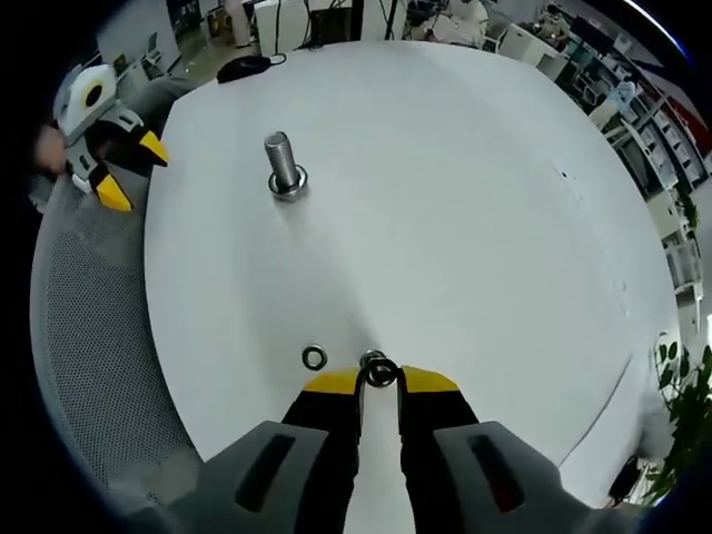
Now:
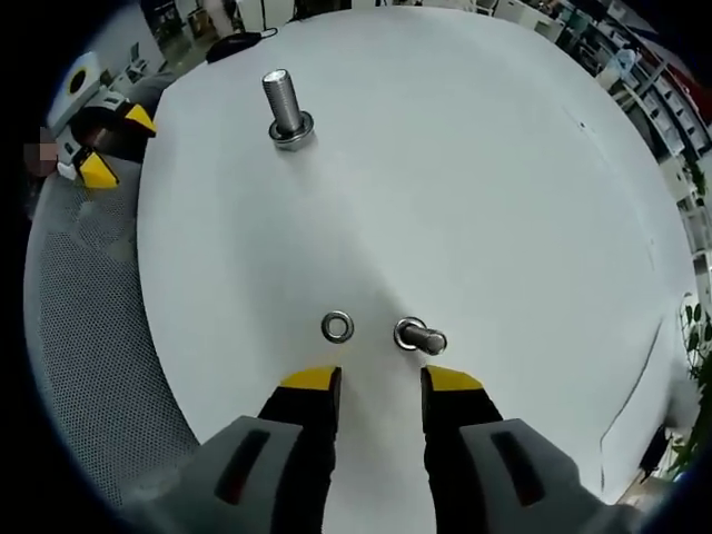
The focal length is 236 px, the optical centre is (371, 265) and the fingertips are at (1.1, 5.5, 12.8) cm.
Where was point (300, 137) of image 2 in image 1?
[296, 192]
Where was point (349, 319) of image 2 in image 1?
[324, 352]
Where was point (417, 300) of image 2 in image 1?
[390, 332]
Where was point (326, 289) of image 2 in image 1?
[309, 325]
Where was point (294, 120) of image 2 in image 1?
[291, 178]
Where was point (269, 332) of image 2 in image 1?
[261, 355]
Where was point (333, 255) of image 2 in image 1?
[319, 294]
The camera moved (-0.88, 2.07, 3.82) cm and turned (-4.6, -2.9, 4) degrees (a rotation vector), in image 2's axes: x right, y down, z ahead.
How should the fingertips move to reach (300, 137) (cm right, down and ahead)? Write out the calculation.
Same point in image 1: (296, 192)
Lens distortion: too large to triangulate
Estimated depth: about 15.4 cm
Right of the camera: about -5.4 cm
Down from the camera: about -9.8 cm
Offset = (right, down, depth) - fingertips = (-5.4, -9.8, 15.4) - (1.1, 5.5, 12.8) = (-6.5, -15.3, 2.6) cm
Between the fingers? no
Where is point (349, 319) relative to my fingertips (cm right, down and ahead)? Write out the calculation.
Same point in image 1: (324, 352)
Lens distortion: too large to triangulate
Estimated depth: about 14.0 cm
Right of the camera = (x - centre x) * depth / focal length = (349 - 371) * 14.0 / 236 = -1.3 cm
Down from the camera = (y - centre y) * depth / focal length = (319 - 265) * 14.0 / 236 = 3.2 cm
Offset = (right, down, depth) - fingertips = (-1.3, 3.2, 14.0) - (1.1, 5.5, 12.8) = (-2.4, -2.3, 1.2) cm
Between the fingers? no
